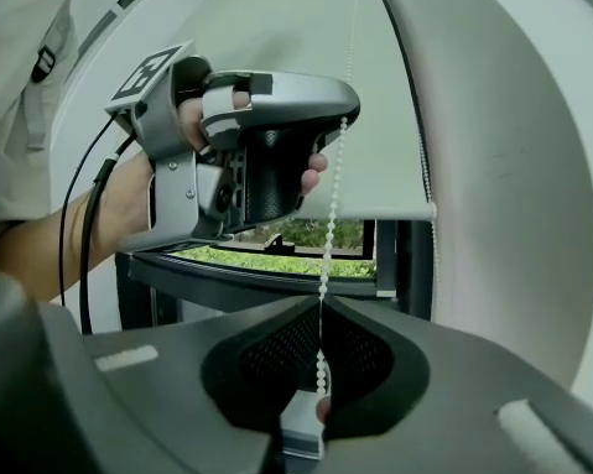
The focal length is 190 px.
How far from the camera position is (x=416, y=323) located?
6.9cm

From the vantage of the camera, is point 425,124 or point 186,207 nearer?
point 186,207

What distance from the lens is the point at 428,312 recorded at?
0.756ft

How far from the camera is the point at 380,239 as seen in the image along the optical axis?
290 mm

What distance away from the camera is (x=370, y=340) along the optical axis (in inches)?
2.72

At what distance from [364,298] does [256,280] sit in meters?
0.197

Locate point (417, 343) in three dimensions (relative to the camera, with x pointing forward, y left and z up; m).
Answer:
(0.056, -0.042, -0.041)

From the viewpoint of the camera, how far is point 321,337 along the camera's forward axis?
10.7 centimetres

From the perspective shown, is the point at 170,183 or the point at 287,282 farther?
the point at 287,282

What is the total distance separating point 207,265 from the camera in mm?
401

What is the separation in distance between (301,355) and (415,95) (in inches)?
15.85

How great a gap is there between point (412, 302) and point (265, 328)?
25.2 cm

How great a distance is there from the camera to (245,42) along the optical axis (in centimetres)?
28.2

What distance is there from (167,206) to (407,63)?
459 mm

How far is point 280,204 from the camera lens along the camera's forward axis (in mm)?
142

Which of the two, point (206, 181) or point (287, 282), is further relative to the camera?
point (287, 282)

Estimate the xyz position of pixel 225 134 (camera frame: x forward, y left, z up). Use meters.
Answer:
(0.111, 0.049, 0.066)
